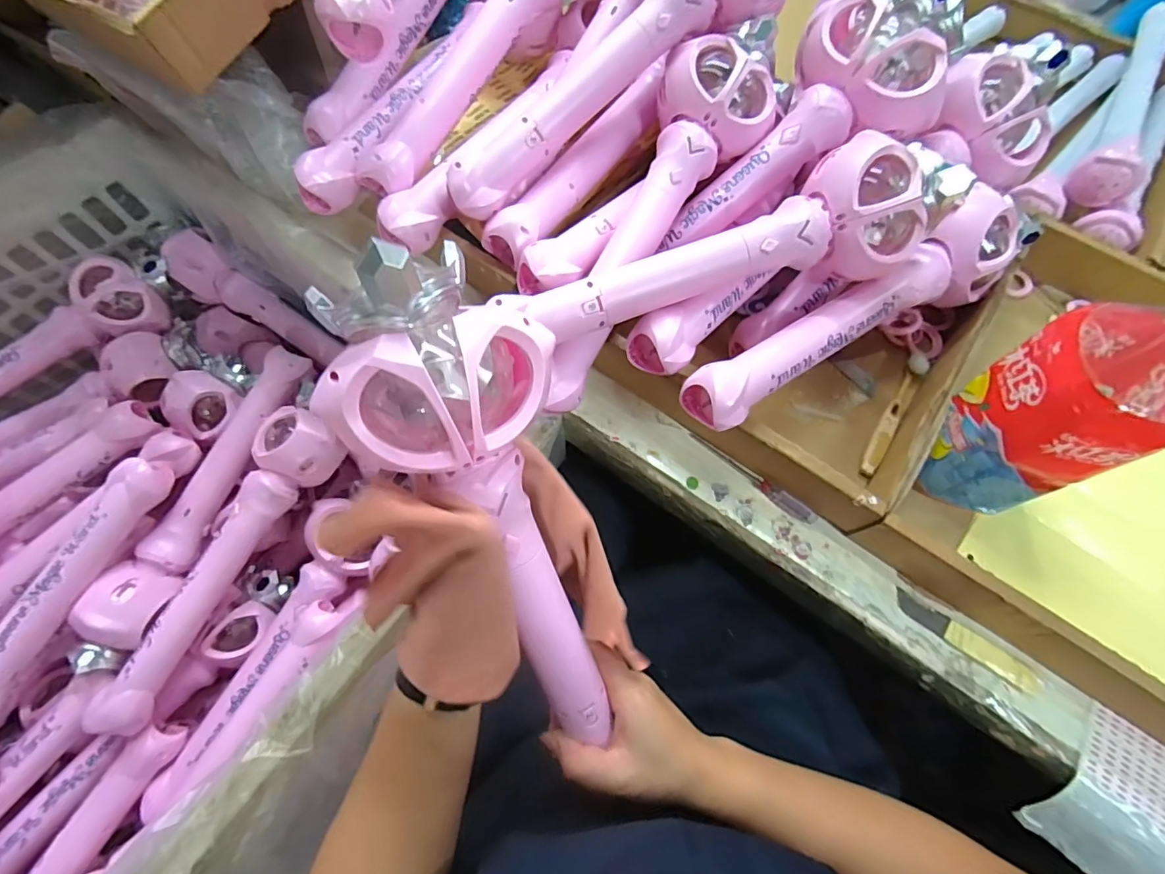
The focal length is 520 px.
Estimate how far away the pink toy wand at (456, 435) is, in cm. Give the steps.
Edges: (305, 296), (597, 671)
True span ≈ 24.9 cm
Span in the image = √((597 − 305)² + (671 − 296)²) = 475 px
Distance from the camera = focal length × true span / span in the image = 520 × 24.9 / 475 = 27.3 cm
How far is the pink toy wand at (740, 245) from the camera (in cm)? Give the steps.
Edges: (490, 304), (921, 181)
True span ≈ 32.4 cm
Span in the image = √((921 − 490)² + (304 − 181)²) = 448 px
Distance from the camera = focal length × true span / span in the image = 520 × 32.4 / 448 = 37.6 cm
